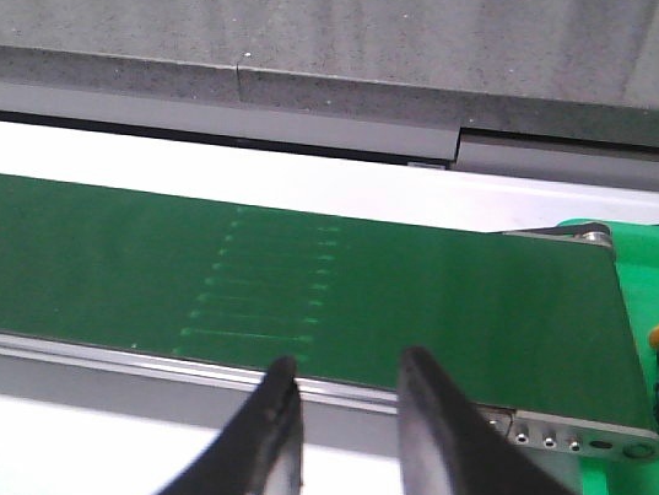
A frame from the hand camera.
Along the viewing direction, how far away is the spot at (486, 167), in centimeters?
It's roughly 61.9 centimeters from the lens.

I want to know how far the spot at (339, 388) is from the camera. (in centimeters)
Somewhere near 34.7 centimeters.

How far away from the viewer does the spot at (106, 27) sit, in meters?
The camera is 0.639 meters from the spot at (106, 27).

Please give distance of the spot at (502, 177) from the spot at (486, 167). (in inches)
My estimate is 0.8 inches.

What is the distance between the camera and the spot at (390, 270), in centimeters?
Estimated at 41.0 centimeters.

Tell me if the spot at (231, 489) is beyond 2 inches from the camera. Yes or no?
yes

